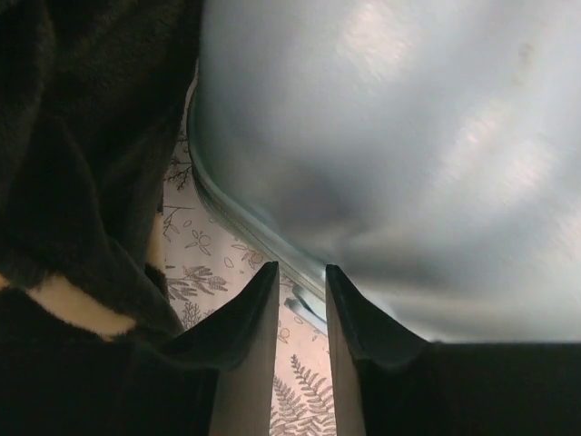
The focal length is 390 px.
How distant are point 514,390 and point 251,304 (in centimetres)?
7.6

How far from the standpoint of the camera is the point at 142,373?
0.037 meters

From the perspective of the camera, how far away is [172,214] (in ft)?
0.953

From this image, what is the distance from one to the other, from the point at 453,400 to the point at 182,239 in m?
0.274

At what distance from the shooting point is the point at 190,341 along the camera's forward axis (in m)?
0.078

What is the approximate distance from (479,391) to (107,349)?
31 mm

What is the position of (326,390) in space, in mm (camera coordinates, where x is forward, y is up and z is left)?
(310, -138, -29)

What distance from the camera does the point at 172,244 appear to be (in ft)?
0.946

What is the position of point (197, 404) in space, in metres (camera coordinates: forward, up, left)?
(0.049, -0.023, 0.012)

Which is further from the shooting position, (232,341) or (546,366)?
(232,341)

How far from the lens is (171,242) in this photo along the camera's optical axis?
288 mm

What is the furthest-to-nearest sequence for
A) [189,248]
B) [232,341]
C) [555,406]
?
1. [189,248]
2. [232,341]
3. [555,406]

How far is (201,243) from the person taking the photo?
0.962 ft

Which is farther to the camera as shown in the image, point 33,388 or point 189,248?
point 189,248

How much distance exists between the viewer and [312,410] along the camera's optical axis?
307mm

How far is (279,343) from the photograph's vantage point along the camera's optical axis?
30.4 cm

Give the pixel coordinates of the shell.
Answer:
[467, 136]
